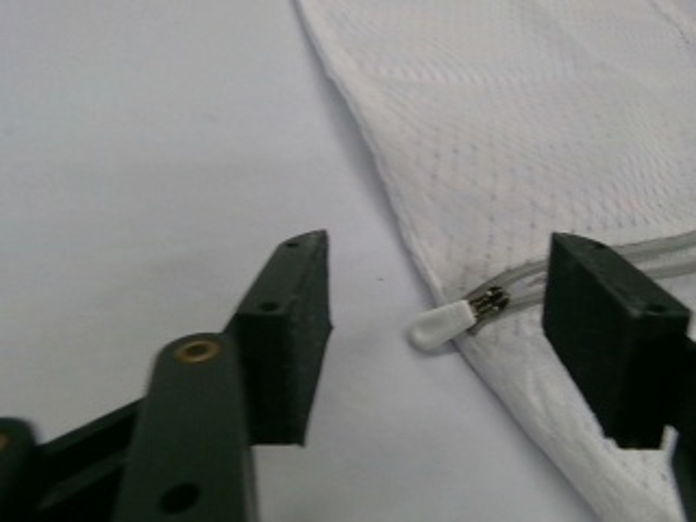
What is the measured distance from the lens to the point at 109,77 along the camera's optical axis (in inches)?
6.82

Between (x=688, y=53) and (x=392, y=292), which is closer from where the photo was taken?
(x=392, y=292)

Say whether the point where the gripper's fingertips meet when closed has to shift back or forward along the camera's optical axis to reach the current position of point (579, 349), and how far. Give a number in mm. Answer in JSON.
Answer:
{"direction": "back", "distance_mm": 27}

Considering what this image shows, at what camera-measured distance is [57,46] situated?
0.574 ft

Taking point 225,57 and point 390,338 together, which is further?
point 225,57

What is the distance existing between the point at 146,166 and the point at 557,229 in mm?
149

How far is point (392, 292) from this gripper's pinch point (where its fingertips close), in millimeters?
42

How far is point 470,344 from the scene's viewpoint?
146 mm

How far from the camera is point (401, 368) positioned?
14.1cm

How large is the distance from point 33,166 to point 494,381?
15.4 cm

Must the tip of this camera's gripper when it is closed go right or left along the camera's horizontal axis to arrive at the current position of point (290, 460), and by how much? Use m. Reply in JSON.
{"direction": "left", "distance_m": 0.035}

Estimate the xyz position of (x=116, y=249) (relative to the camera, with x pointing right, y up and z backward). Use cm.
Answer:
(-6.6, 0.3, -14.2)

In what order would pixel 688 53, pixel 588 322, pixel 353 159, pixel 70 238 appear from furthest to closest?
pixel 688 53, pixel 353 159, pixel 70 238, pixel 588 322

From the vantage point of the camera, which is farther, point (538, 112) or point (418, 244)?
point (538, 112)

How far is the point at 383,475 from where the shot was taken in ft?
0.410

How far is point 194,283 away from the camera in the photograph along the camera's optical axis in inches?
5.56

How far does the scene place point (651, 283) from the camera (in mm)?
76

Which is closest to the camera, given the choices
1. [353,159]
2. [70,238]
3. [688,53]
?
[70,238]

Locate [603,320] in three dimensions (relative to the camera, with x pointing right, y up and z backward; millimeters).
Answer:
(43, -10, -76)

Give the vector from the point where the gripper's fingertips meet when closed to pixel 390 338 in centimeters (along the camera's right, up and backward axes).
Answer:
(-0.7, -1.6, -3.3)

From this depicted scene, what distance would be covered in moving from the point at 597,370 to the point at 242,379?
0.194 ft

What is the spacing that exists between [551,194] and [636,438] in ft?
0.438

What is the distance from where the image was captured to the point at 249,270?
0.146 metres

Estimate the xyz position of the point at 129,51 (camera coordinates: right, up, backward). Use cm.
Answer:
(-8.0, 7.8, -18.2)

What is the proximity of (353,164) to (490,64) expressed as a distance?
0.105m

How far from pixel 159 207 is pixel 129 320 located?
1.49 inches

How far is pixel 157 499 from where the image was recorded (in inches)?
1.83
